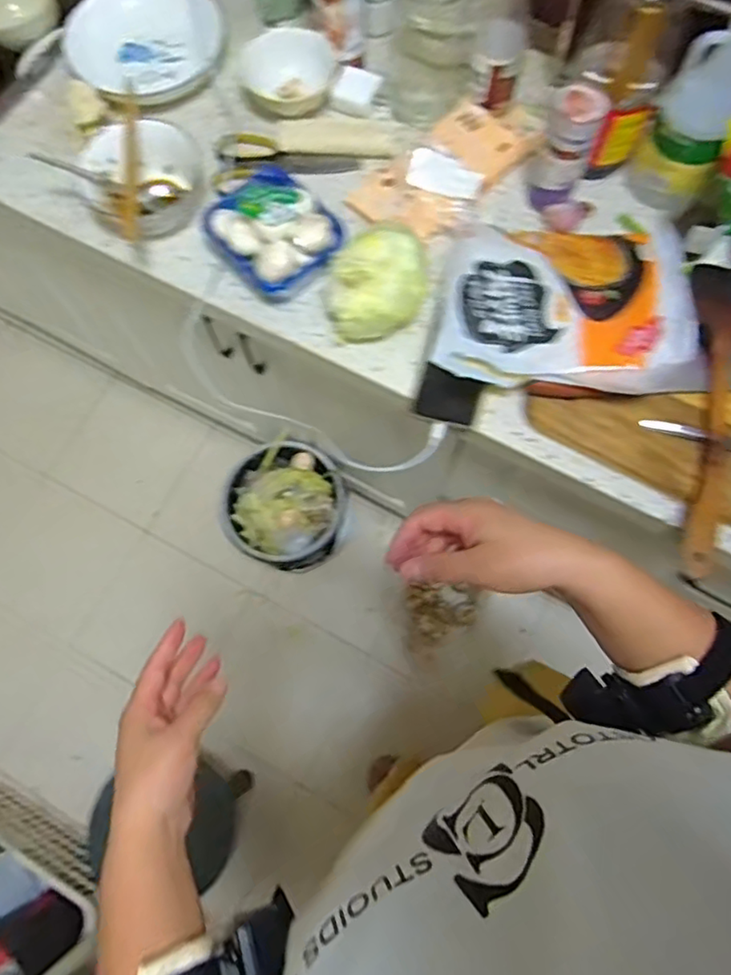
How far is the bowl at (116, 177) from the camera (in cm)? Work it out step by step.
Endpoints: (29, 154), (203, 191)
Physical size ~ 22.1 cm
Size in pixels = sqrt((203 - 29)**2 + (191 - 154)**2) = 178 px
Focal length ~ 620 px
Distance = focal length * physical size / size in pixels = 620 * 22.1 / 178 = 77.0 cm
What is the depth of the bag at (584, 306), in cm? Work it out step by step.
Endpoints: (428, 346), (699, 330)
Physical size ~ 30.3 cm
Size in pixels = sqrt((699 - 428)**2 + (346 - 330)**2) = 271 px
Distance = focal length * physical size / size in pixels = 620 * 30.3 / 271 = 69.3 cm
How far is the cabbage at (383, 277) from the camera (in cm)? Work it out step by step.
Endpoints: (376, 225), (376, 341)
Physical size ~ 13.1 cm
Size in pixels = 341 - 225 = 116 px
Distance = focal length * physical size / size in pixels = 620 * 13.1 / 116 = 70.0 cm
